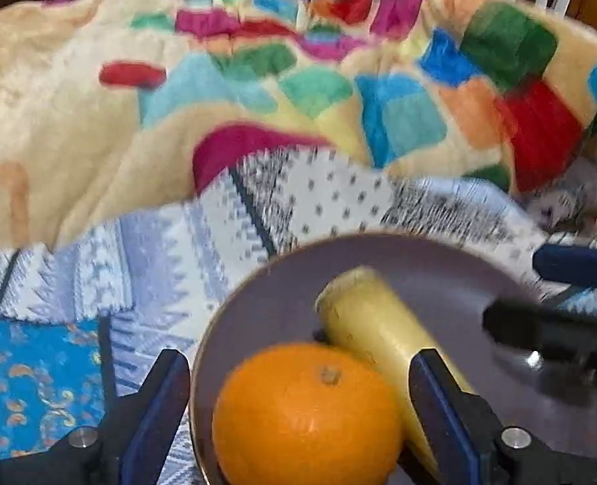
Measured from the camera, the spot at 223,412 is 4.8 in away.
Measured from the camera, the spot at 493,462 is 2.7 in away.
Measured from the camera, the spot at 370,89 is 18.3 in away.
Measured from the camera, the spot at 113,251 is 11.9 in away.
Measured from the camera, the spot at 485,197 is 17.7 in away.
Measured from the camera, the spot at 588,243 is 22.3 in away.
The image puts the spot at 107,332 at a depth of 7.7 in.
